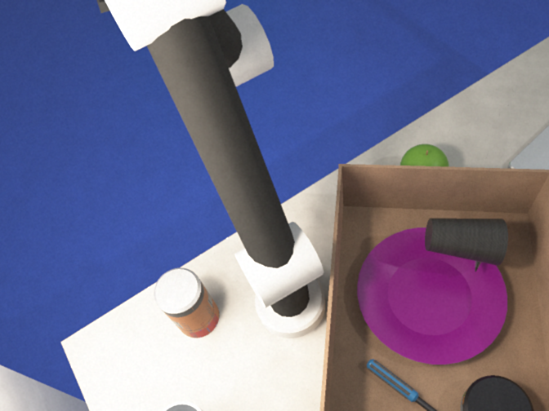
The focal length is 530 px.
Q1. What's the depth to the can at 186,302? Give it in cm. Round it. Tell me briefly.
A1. Looks like 70 cm.

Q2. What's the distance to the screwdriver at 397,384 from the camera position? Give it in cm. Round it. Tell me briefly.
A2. Maybe 71 cm.

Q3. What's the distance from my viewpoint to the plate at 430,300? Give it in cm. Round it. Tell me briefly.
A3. 78 cm from the camera.

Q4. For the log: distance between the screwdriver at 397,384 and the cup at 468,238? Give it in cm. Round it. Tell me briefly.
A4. Close to 22 cm.

